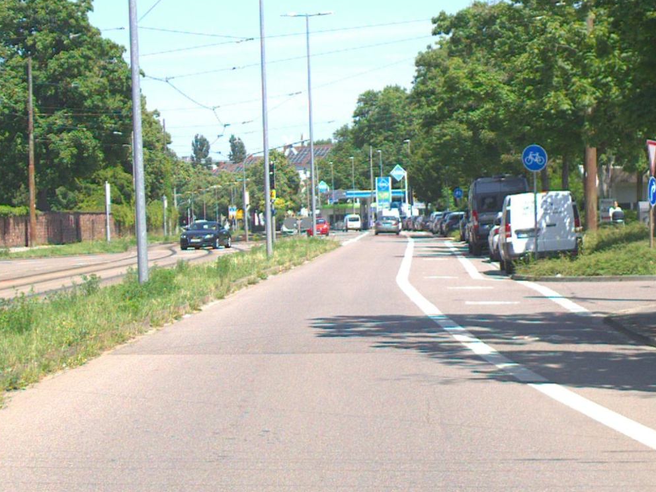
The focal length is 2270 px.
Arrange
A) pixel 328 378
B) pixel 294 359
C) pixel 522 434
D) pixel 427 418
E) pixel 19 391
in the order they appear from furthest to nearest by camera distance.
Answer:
pixel 294 359
pixel 328 378
pixel 19 391
pixel 427 418
pixel 522 434

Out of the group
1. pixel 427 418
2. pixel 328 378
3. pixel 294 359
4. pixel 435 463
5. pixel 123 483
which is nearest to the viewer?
pixel 123 483

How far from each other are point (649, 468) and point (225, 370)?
8.11m

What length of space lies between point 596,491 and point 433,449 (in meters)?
2.09

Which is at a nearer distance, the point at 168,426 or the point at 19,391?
the point at 168,426

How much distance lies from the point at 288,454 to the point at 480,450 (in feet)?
4.04

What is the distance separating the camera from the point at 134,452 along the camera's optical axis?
46.4 ft

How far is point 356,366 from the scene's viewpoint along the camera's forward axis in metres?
21.3

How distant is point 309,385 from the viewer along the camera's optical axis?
19312 mm

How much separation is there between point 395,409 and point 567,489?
4.48 metres

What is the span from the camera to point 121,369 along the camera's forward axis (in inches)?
836

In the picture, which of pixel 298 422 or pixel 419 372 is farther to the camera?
pixel 419 372

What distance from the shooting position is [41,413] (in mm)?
16836

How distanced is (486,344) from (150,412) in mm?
8048

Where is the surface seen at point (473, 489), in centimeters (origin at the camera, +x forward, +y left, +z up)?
(1247, -80, -132)

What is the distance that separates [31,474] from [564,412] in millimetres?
5112

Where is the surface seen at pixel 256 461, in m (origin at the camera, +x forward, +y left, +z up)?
(13.58, 0.43, -1.28)

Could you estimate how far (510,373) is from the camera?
805 inches

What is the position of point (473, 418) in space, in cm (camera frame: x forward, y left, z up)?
(1629, -104, -123)

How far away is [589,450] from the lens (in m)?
14.3

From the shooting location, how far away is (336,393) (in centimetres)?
1841

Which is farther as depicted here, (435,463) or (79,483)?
(435,463)

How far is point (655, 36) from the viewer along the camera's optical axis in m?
50.5
